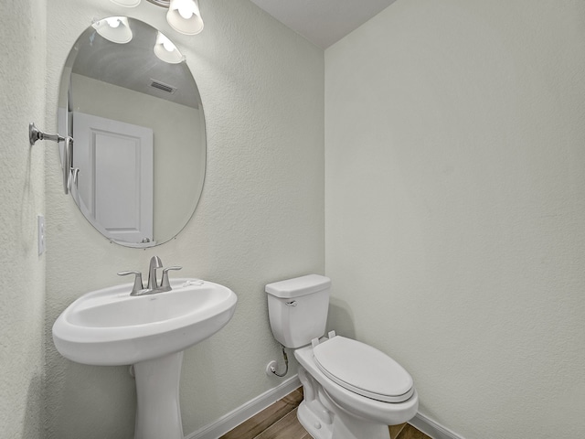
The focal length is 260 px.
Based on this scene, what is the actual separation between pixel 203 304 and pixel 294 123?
120 centimetres

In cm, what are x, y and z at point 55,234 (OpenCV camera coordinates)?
(-84, 5, 92)

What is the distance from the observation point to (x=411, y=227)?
139 centimetres

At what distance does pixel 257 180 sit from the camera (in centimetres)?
147

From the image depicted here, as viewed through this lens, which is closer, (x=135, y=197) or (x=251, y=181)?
(x=135, y=197)

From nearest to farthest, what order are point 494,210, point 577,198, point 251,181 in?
point 577,198 → point 494,210 → point 251,181

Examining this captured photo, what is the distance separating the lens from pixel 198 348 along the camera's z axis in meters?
1.24

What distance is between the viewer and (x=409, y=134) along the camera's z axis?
1401 mm

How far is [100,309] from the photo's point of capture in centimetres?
90

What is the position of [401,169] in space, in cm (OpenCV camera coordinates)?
(60, -27, 143)

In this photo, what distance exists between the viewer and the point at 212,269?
1294mm

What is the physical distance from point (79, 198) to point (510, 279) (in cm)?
175

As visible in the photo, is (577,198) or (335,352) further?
(335,352)

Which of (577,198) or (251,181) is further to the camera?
(251,181)

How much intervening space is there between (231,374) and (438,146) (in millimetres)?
1580

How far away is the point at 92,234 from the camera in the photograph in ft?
3.29

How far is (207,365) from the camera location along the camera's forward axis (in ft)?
4.18

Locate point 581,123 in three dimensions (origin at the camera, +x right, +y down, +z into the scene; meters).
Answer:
(1.05, -0.35, 0.95)

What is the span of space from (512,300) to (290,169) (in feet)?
4.14

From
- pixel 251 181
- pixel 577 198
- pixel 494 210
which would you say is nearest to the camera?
pixel 577 198

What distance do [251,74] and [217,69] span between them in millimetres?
214

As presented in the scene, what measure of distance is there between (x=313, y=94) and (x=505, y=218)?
133 centimetres

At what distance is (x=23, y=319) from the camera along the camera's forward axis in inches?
24.0
